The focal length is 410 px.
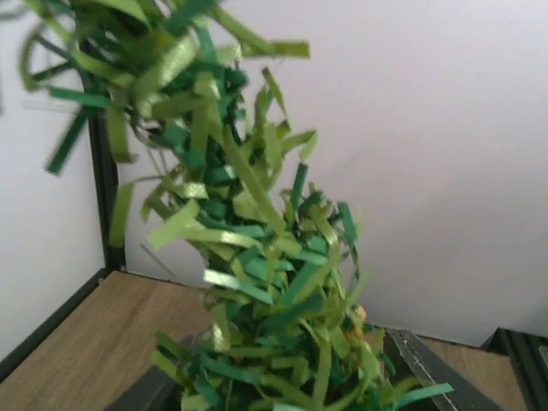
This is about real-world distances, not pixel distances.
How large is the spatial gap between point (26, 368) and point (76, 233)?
225 millimetres

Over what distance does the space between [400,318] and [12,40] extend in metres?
0.72

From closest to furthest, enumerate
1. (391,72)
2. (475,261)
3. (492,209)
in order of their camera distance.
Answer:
1. (391,72)
2. (492,209)
3. (475,261)

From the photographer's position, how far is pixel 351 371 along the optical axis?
7.9 centimetres

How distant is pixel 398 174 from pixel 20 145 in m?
0.54

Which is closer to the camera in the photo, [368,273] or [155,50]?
[155,50]

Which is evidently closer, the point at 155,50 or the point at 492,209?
the point at 155,50

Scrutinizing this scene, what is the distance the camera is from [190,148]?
75 mm

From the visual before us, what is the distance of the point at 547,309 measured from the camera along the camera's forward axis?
65.5 cm

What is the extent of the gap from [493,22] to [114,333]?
68.8 centimetres

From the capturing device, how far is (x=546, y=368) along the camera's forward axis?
0.62 meters

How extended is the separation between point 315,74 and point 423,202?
0.26 metres

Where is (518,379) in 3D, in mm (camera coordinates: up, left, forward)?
(-270, -379, 598)

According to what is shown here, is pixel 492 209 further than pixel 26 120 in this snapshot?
Yes

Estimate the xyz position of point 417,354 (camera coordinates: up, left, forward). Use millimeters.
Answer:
(-28, -27, 75)

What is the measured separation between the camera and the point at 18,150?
21.63 inches

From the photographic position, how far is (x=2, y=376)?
56.1cm

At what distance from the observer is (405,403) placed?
0.248 ft

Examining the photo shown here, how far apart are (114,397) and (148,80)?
0.56m

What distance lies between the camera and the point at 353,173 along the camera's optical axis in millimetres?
634

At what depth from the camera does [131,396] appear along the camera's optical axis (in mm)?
64

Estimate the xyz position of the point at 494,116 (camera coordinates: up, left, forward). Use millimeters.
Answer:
(124, -308, 544)

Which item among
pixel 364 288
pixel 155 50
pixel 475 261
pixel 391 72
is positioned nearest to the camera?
pixel 155 50
